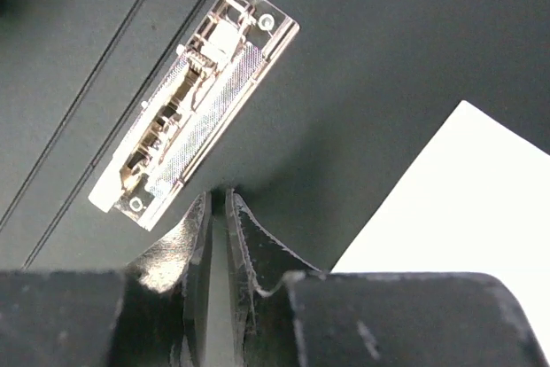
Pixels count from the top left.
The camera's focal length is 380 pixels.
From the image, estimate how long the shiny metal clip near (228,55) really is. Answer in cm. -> About 10.1 centimetres.
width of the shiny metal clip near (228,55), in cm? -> About 3.0 centimetres.
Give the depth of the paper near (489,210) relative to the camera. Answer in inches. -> About 5.6 inches.
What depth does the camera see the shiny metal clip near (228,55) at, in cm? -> About 14.3 centimetres.
